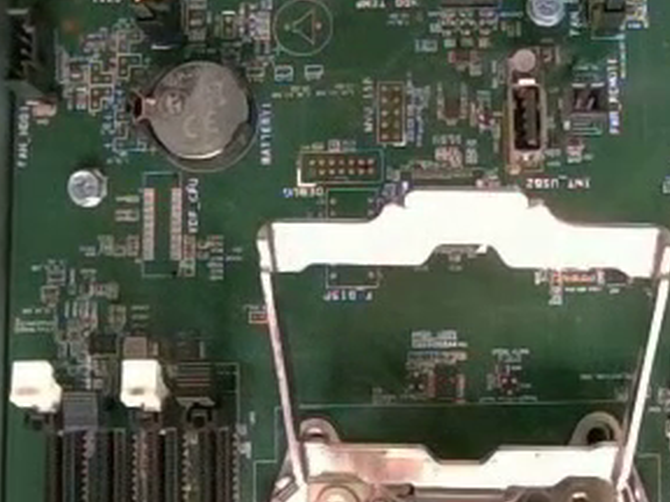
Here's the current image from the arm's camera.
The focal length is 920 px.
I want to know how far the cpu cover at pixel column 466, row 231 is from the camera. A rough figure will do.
~5 inches.
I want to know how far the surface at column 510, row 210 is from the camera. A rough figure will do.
~5 inches.
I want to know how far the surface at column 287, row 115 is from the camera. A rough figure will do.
~8 inches.
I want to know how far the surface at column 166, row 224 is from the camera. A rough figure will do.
~8 inches.
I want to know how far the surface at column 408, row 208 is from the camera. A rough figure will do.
~5 inches.
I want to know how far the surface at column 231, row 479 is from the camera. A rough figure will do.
~7 inches.
